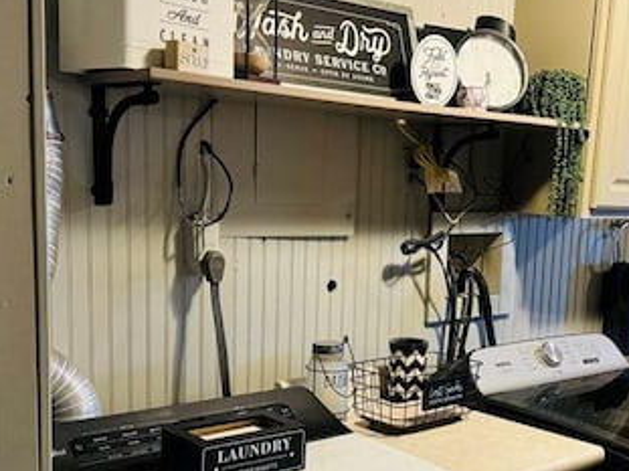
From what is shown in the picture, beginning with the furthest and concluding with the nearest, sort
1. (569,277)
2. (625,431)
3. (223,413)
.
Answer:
(569,277) → (625,431) → (223,413)

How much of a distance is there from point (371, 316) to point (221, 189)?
571 mm

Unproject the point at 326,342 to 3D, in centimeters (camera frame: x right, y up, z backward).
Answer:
(3, -26, -217)

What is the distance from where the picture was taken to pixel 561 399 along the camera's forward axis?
238 centimetres

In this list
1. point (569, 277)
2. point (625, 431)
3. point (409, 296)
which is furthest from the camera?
point (569, 277)

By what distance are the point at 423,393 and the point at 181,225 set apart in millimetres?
678

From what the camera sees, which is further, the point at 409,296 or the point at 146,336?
the point at 409,296

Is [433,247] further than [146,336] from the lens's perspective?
Yes

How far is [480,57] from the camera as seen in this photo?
2.35 meters

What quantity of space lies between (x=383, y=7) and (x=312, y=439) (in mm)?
1068

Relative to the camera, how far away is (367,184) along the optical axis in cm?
239

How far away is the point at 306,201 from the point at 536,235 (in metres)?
0.92

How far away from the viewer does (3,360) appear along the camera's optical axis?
1250mm

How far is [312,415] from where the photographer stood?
187 cm

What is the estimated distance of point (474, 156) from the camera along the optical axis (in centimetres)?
261

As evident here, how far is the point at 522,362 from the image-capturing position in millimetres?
2560

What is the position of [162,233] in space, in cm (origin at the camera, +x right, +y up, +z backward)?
(-33, 0, -204)

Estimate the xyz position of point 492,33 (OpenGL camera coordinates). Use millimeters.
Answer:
(459, 517, -2344)

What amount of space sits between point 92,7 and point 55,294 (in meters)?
0.56

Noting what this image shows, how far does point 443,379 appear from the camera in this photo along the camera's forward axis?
2121 millimetres

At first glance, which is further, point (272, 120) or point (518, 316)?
point (518, 316)

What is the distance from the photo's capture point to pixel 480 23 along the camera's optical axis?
2.36 meters

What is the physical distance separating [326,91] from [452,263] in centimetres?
87
